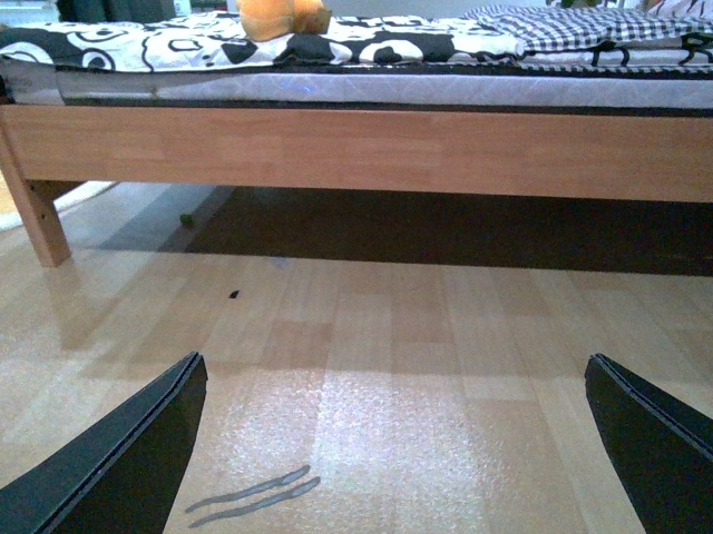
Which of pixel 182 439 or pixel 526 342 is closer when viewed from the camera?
pixel 182 439

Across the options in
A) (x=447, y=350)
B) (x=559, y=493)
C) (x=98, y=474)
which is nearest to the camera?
(x=98, y=474)

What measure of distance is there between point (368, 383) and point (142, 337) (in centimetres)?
48.1

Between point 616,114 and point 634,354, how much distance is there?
0.493 m

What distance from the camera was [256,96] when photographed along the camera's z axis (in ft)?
3.055

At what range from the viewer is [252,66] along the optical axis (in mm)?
904

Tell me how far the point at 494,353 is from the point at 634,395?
2.820ft

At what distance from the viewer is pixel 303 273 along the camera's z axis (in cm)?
114.1

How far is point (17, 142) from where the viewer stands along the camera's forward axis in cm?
100.4

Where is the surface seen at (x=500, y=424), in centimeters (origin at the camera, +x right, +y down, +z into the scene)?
(24.5, 25.9, 74.9)

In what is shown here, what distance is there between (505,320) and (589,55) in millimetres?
571

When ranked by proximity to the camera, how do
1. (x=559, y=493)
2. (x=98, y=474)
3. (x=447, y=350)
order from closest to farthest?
(x=98, y=474) < (x=559, y=493) < (x=447, y=350)

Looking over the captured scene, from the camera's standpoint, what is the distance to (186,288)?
107.8cm

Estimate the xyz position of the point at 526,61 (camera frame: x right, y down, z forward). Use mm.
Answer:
(344, -427, 891)

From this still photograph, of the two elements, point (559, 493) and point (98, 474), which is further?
point (559, 493)

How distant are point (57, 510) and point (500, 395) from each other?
2.732 ft

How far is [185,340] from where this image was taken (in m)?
0.924

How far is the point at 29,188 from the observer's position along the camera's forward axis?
1062 millimetres

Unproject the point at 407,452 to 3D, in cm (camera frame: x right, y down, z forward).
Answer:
(8.0, 28.5, 69.9)

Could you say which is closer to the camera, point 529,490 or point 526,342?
point 529,490

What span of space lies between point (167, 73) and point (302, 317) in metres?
0.593

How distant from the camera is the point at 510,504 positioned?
61.7 centimetres

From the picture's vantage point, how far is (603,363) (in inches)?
3.75
